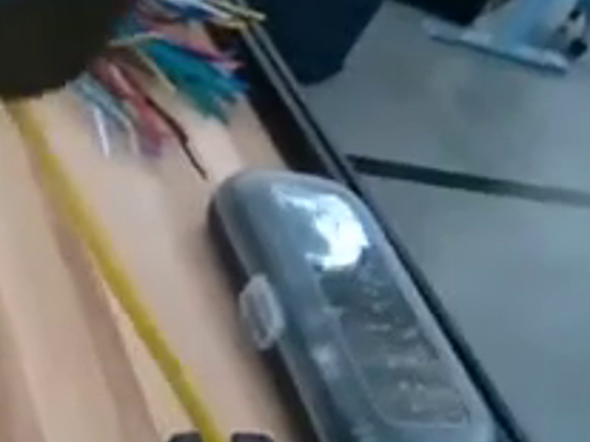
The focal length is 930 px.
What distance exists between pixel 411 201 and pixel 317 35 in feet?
1.58

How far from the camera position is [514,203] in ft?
8.55

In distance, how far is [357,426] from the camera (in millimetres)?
333

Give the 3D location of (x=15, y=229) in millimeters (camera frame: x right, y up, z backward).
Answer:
(-111, -3, -358)

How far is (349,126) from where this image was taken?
2.47 meters

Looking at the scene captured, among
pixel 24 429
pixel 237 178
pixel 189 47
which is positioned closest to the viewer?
pixel 24 429

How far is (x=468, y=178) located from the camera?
2588 mm

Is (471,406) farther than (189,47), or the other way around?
(189,47)

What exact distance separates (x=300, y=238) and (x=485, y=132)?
254.7cm

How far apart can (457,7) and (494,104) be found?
52.7 cm

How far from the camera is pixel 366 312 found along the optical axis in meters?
0.37

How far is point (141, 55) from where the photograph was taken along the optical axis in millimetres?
490

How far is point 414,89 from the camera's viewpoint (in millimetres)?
2850

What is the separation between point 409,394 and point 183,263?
11.0 centimetres

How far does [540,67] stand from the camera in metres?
3.48

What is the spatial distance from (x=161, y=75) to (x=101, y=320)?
185 millimetres

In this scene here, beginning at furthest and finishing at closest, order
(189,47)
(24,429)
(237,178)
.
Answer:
(189,47), (237,178), (24,429)

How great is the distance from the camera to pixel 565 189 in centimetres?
282.4

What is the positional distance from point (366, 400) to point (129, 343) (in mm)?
90

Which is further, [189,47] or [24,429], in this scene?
[189,47]

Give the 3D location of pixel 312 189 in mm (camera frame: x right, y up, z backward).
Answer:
(6, 13, -419)

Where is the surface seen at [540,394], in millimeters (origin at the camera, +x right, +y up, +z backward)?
(498, -366, -2007)

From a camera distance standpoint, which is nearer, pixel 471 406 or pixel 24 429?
pixel 24 429
